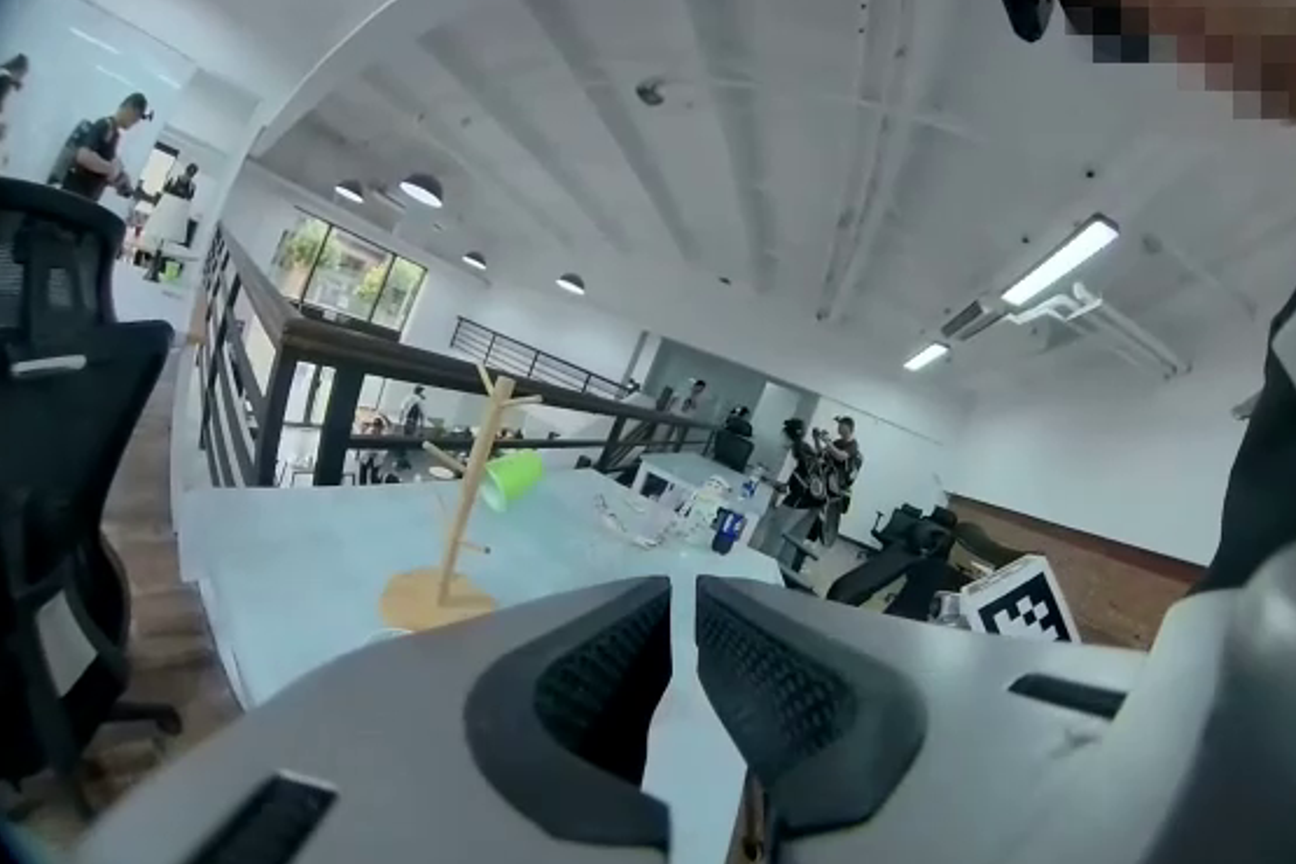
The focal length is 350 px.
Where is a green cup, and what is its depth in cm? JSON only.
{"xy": [512, 475], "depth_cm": 43.2}
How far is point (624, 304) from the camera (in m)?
5.54
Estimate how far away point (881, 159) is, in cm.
234.1
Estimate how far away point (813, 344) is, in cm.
539.6
